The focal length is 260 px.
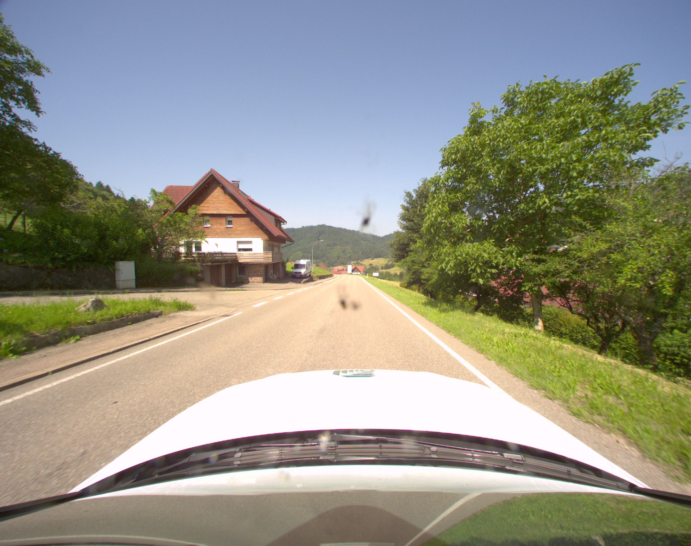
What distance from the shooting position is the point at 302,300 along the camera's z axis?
1350cm

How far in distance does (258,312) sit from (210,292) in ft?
24.6

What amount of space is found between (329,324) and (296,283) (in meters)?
24.7

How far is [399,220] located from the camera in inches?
1019

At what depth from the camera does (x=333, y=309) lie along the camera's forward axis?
10.3 metres

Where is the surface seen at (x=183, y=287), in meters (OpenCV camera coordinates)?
(-10.98, 1.05, 16.99)

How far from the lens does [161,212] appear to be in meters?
15.6

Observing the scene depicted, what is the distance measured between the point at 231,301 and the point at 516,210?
1261cm

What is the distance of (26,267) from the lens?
1025 cm

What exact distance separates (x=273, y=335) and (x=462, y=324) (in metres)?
4.77

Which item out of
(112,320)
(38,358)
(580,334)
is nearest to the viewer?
(38,358)

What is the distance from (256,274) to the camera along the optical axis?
28.6 meters

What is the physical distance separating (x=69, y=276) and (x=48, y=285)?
0.79 meters

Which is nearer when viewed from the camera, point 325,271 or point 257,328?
point 257,328

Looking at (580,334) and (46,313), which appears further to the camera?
(580,334)

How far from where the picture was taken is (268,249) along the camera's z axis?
1210 inches

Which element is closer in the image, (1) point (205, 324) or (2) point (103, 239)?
(1) point (205, 324)

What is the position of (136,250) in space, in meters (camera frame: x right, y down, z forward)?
(-11.75, -1.13, 14.23)

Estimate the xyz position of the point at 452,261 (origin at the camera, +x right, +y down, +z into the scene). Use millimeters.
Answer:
(3010, -294, 7606)

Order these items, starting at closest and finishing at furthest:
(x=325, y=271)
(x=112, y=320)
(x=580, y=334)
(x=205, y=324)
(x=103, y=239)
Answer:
(x=112, y=320)
(x=205, y=324)
(x=103, y=239)
(x=580, y=334)
(x=325, y=271)

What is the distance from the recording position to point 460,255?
27.4 feet

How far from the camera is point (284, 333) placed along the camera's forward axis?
254 inches

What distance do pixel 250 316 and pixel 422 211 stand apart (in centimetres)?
761
